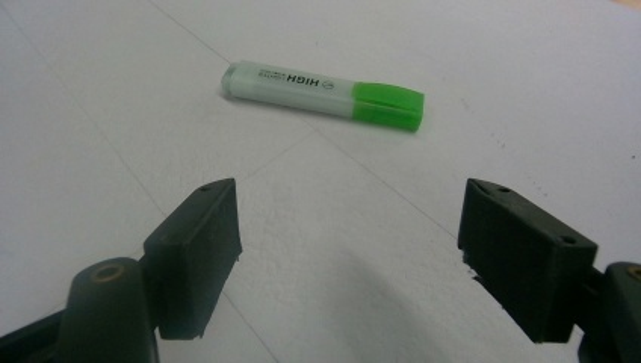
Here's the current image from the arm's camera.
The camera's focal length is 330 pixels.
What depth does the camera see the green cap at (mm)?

approximately 187 millimetres

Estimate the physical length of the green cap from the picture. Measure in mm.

approximately 39 millimetres

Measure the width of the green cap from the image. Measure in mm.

approximately 24 millimetres

